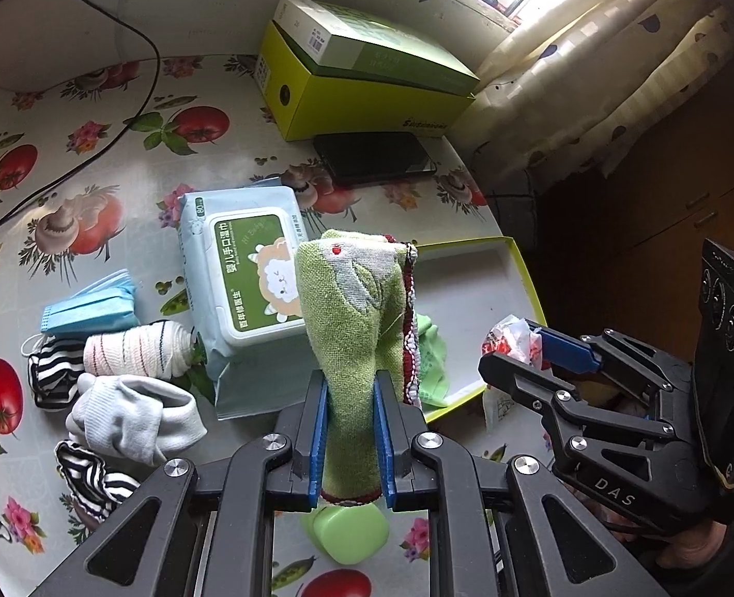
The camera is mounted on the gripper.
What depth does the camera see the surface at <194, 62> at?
around 30.0 centimetres
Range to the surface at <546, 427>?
around 12.2 centimetres
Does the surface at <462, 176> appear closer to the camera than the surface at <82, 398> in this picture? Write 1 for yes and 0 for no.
0
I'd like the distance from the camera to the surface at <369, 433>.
around 11.1 centimetres
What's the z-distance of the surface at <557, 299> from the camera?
around 96.0 centimetres
